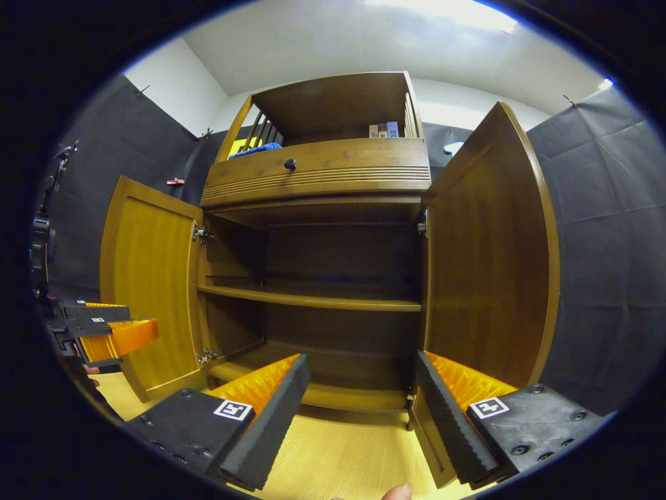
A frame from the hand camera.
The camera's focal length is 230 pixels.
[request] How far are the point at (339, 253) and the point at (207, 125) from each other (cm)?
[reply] Roughly 146.8 centimetres.
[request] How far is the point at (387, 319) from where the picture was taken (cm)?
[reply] Roughly 70.9 centimetres.
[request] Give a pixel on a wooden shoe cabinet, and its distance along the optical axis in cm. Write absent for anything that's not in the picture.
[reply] (324, 173), 44.4 centimetres
